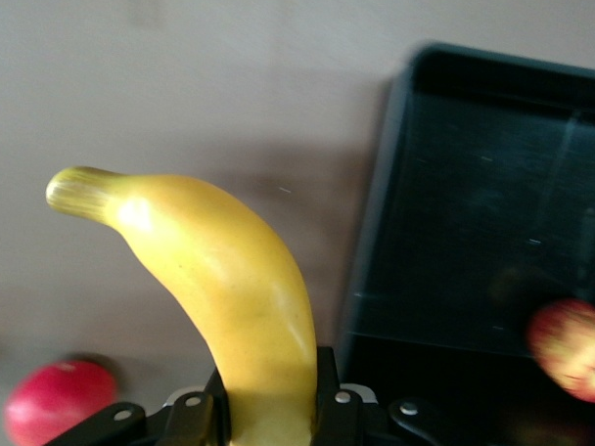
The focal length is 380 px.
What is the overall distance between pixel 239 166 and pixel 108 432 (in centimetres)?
22.1

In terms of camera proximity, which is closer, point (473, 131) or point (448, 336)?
point (473, 131)

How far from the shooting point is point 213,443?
112 millimetres

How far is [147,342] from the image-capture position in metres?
0.35

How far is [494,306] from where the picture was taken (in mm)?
332

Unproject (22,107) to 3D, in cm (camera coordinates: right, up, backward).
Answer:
(-20.5, 8.7, -28.4)

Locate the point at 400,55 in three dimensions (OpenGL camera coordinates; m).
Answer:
(0.074, 0.120, -0.270)

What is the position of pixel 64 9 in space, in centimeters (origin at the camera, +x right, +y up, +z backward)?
(-16.2, 14.8, -26.4)

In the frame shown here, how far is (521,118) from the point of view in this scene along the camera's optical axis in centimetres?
28.0

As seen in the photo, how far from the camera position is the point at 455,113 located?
28.0 centimetres

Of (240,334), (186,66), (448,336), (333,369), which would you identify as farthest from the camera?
(448,336)

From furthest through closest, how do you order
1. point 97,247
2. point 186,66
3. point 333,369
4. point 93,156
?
point 97,247
point 93,156
point 186,66
point 333,369

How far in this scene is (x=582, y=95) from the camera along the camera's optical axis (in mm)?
232

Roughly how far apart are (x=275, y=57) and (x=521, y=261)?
259 mm

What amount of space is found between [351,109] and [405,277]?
0.484 feet

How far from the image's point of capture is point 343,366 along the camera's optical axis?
0.31 meters

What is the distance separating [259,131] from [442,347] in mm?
252

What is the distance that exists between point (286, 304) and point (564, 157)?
28.0cm

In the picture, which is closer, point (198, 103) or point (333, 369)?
point (333, 369)

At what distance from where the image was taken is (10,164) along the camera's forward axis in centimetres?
29.8

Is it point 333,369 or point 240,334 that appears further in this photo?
point 333,369

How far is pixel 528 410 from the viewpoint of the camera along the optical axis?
29.0 cm

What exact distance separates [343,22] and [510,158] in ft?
0.53
